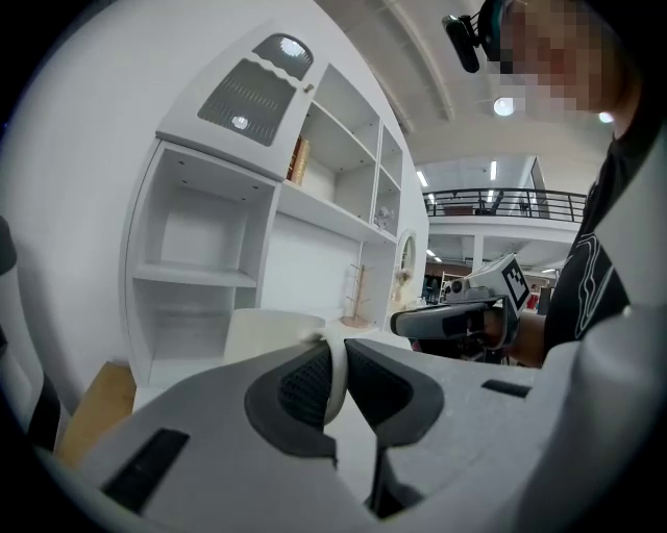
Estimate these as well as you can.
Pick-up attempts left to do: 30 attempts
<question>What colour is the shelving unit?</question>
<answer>The shelving unit is white.</answer>
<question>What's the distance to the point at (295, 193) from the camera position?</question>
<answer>about 40.2 cm</answer>
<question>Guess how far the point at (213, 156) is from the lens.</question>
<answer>about 23.3 cm</answer>
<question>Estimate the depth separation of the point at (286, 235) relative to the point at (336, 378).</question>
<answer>about 54.5 cm</answer>
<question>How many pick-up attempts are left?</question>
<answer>There are 30 attempts left.</answer>
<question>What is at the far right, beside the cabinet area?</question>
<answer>It is a person with a blurred face, wearing a device on their head.</answer>
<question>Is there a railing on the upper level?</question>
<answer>Yes, there is.</answer>
